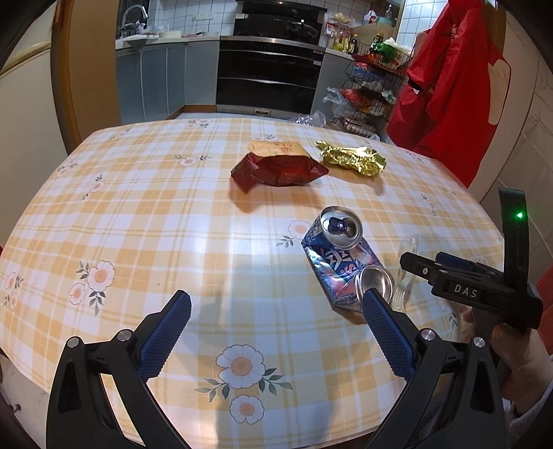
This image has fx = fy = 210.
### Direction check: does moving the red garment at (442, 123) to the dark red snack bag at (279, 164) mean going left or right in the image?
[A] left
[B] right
[A] left

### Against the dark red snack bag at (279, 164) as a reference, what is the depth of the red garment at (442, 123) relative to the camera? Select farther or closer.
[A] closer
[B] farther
[B] farther

